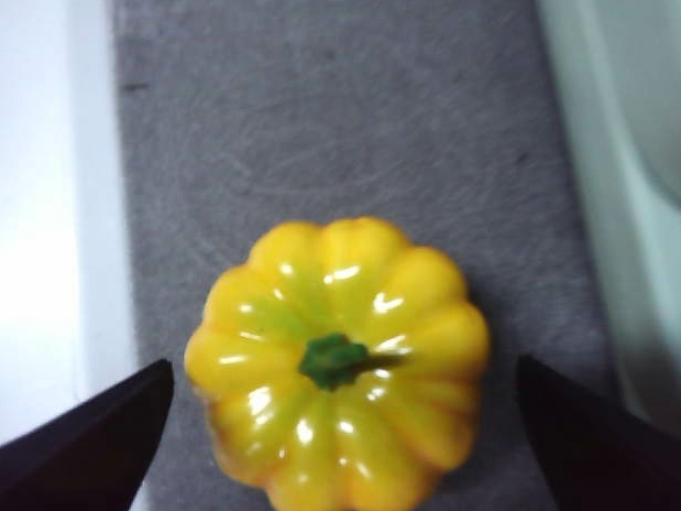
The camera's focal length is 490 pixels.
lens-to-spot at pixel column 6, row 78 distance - 18.9 cm
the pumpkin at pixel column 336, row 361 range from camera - 10.8 cm
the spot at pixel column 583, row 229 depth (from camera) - 17.0 cm
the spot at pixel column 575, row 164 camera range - 14.3 cm
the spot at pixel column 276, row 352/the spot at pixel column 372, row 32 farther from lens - the spot at pixel column 372, row 32
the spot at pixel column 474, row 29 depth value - 18.3 cm
